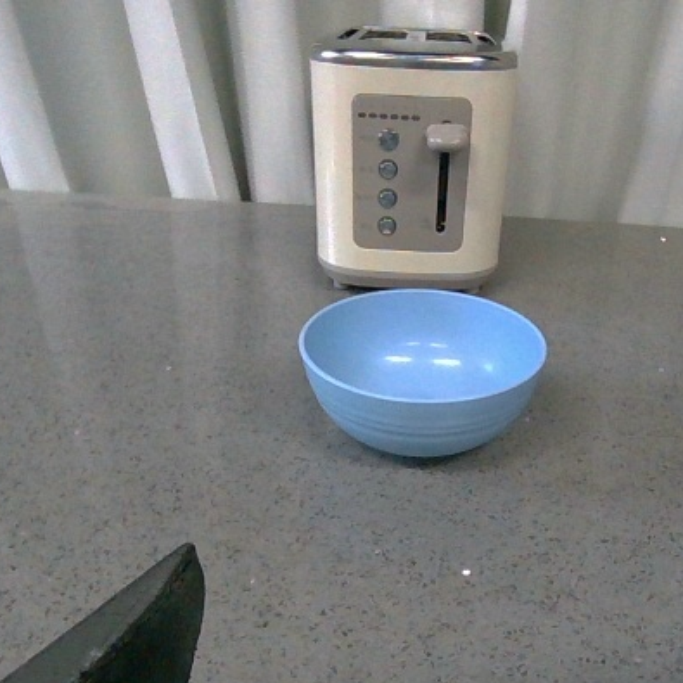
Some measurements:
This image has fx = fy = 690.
<question>The blue bowl at x=422, y=372 — how far ahead of the fingertips along the approach axis?
A) 150 mm
B) 717 mm
C) 69 mm
D) 328 mm</question>
<answer>D</answer>
<question>Tell me the sideways offset of the blue bowl at x=422, y=372 relative to the end effector.</question>
<answer>6 mm to the left</answer>
